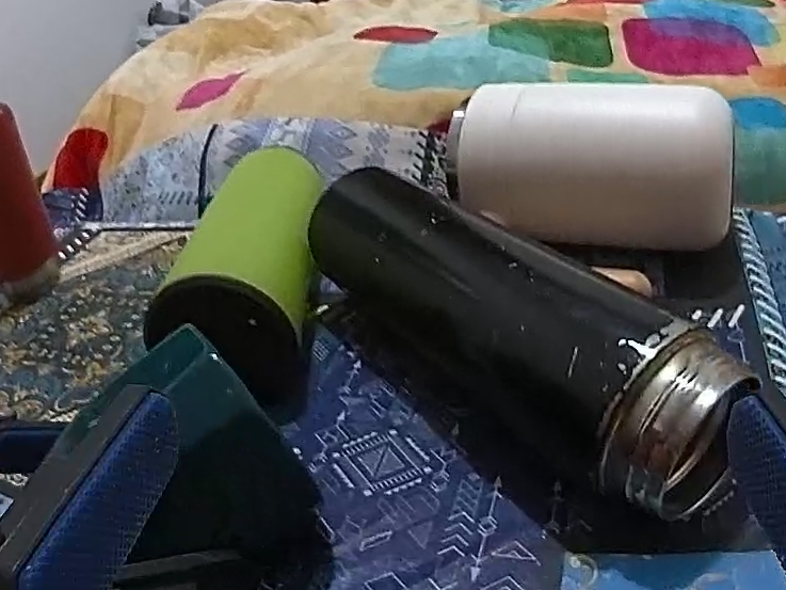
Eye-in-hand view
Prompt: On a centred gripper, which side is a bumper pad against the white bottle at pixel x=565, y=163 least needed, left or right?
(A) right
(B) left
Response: (B)

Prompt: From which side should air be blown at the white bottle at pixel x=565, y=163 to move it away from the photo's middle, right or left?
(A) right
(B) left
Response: (B)

